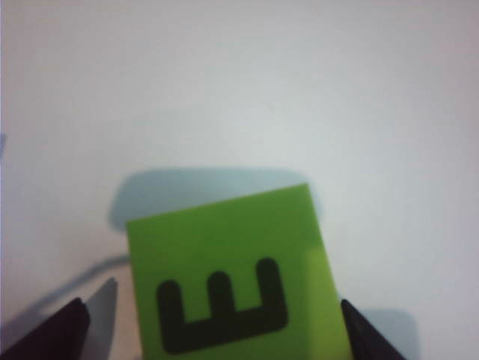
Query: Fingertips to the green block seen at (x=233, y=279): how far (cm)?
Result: 1.6 cm.
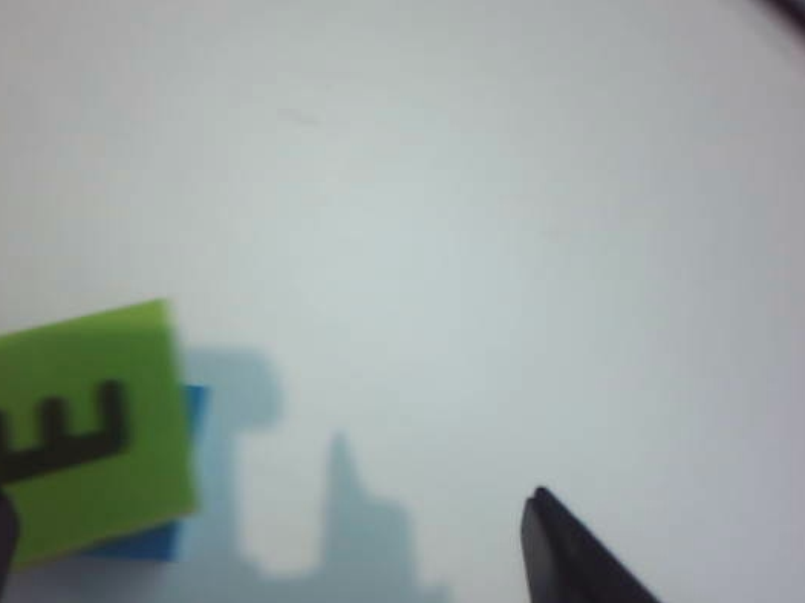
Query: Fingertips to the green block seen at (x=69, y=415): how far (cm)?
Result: 7.4 cm.
